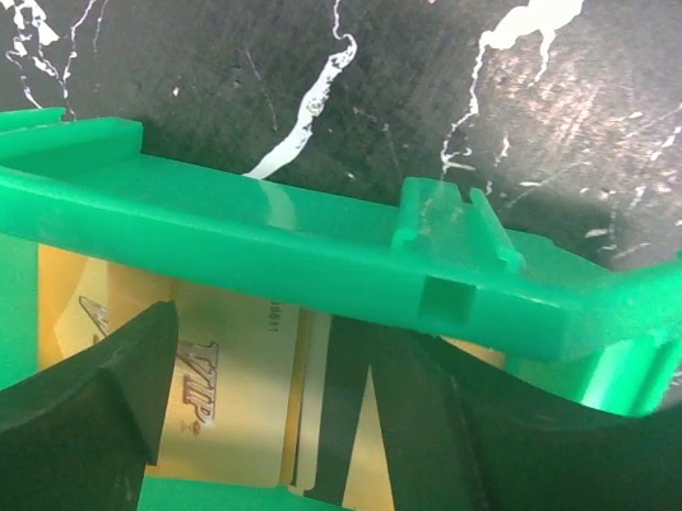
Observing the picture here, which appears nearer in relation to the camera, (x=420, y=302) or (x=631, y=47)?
(x=420, y=302)

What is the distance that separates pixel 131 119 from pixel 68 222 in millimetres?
88

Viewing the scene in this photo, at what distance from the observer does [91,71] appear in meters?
0.156

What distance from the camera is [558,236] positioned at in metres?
0.152

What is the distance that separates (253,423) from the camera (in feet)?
0.554

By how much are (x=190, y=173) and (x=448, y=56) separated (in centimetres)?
7.3

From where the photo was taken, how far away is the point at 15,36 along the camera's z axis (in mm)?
156

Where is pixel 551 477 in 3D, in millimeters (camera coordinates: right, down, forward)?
(20, 21, 55)

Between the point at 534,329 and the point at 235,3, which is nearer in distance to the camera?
the point at 534,329

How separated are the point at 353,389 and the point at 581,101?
3.86 inches

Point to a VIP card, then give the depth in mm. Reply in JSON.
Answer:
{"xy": [240, 390], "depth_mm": 165}

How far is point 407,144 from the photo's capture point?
0.150 metres

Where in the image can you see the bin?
(247, 218)

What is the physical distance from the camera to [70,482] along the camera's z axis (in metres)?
0.071

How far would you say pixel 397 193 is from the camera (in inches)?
6.11

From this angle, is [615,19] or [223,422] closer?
[615,19]

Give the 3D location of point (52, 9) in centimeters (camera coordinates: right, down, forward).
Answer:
(-8.5, -7.2, 15.2)

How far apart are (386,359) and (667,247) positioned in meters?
0.080

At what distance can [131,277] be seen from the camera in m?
0.154
